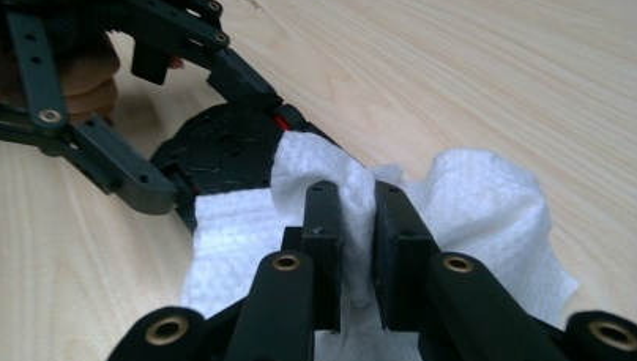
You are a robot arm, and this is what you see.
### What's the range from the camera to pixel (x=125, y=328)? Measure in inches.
The camera is 5.3in from pixel (x=125, y=328).

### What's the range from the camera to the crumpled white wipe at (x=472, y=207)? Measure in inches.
The camera is 3.7in from the crumpled white wipe at (x=472, y=207).

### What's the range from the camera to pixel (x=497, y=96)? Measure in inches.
The camera is 8.0in from pixel (x=497, y=96).

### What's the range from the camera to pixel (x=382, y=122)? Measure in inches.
The camera is 7.8in from pixel (x=382, y=122).

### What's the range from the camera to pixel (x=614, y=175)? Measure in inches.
The camera is 6.4in from pixel (x=614, y=175).

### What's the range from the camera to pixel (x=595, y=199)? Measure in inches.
The camera is 6.1in from pixel (x=595, y=199).

